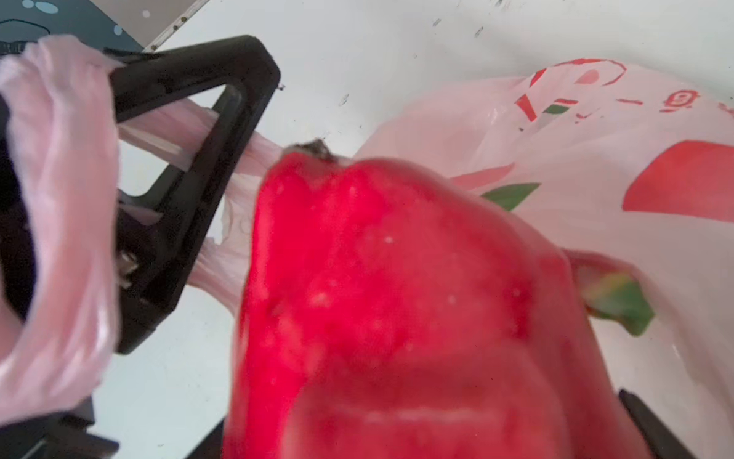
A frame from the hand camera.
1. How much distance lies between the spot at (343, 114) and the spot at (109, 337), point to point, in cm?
29.6
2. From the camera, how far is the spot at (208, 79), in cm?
12.7
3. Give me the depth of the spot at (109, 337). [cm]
8.7
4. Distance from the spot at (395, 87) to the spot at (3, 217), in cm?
29.2
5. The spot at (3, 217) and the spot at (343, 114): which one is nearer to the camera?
spot at (3, 217)
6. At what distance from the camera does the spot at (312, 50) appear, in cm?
38.4
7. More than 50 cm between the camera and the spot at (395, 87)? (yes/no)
No.
